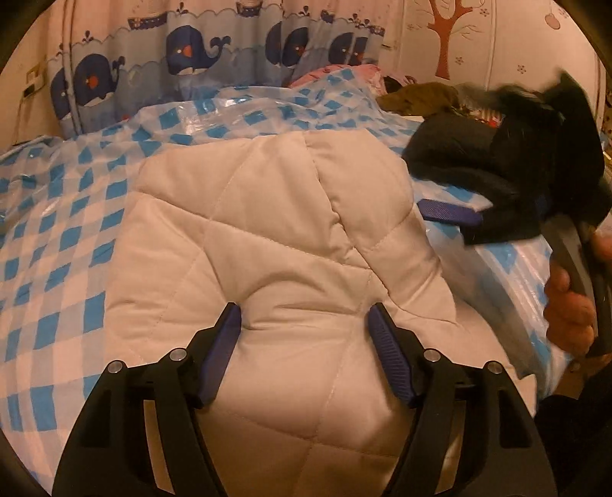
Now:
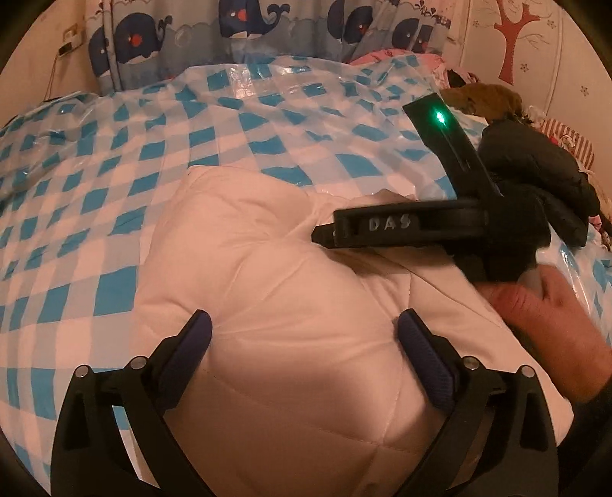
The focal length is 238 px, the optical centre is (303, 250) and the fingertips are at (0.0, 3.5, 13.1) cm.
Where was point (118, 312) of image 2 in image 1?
[96, 329]
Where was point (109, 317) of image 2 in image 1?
[90, 334]
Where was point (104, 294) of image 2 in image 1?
[90, 315]
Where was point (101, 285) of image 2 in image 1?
[86, 308]
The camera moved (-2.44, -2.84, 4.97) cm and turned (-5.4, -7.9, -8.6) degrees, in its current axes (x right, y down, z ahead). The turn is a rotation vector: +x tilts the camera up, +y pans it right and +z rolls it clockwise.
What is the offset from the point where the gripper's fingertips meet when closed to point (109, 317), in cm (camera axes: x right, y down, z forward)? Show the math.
Same point in image 1: (90, 334)
Lens distortion: too large to triangulate
Estimated depth: about 16.6 cm
Right of the camera: about -18.8 cm
Down from the camera: about 6.5 cm
From the fingertips = (right, down, depth) - fingertips = (-18.8, 6.5, 16.6) - (0.0, 3.5, 13.1) = (-18.8, 3.0, 3.5) cm
Between the fingers? no
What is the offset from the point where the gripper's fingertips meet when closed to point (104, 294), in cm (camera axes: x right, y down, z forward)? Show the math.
Same point in image 1: (90, 315)
Lens distortion: too large to triangulate
Estimated depth: about 18.3 cm
Right of the camera: about -21.1 cm
Down from the camera: about 4.7 cm
From the fingertips = (right, down, depth) - fingertips = (-21.1, 4.7, 18.3) - (0.0, 3.5, 13.1) = (-21.1, 1.2, 5.2) cm
Between the fingers? no
